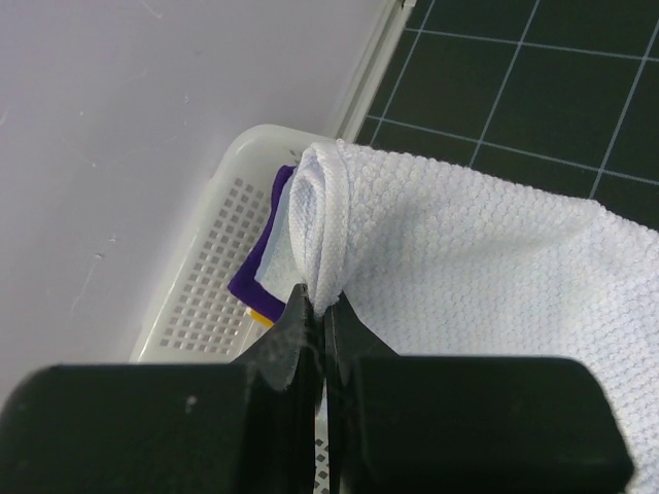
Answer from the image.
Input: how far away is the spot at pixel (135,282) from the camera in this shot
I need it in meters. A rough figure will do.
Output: roughly 0.33m
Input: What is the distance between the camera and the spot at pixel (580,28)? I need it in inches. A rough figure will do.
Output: roughly 15in
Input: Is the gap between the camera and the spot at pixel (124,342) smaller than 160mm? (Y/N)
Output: N
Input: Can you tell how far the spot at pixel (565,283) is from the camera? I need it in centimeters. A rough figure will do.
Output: roughly 18cm
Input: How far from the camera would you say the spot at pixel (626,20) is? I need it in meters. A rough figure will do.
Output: roughly 0.36m
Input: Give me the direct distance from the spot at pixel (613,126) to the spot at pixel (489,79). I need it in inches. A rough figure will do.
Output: roughly 5in
